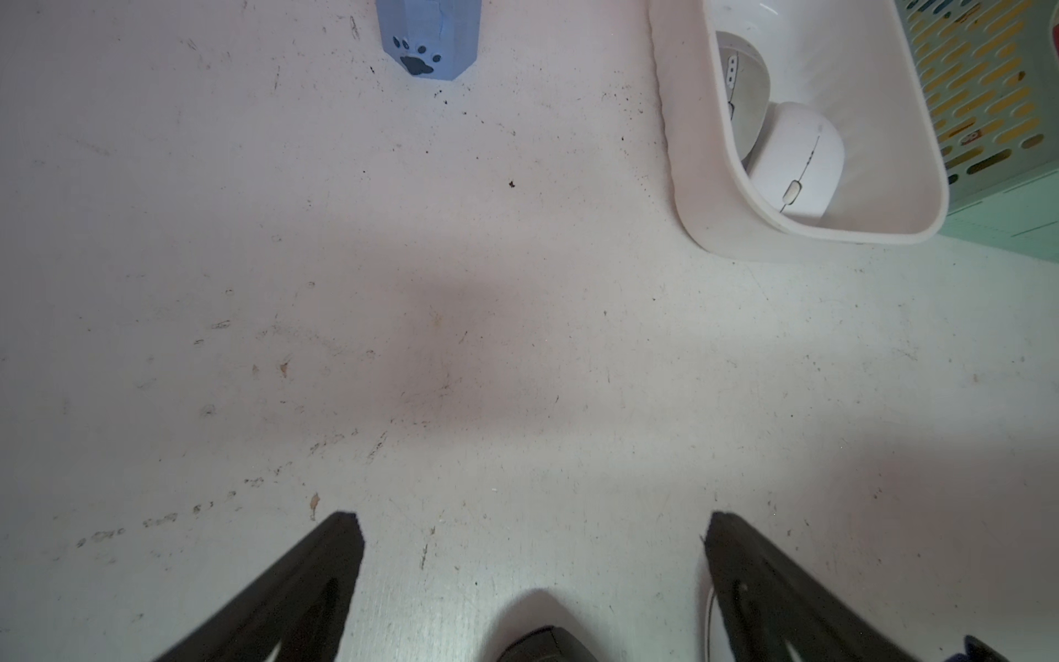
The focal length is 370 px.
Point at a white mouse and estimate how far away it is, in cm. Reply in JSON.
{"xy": [800, 153], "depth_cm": 25.1}
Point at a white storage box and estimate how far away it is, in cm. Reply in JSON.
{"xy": [833, 47], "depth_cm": 29.2}
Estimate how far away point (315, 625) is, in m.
0.081
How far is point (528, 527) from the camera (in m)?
0.194
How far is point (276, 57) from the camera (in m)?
0.215
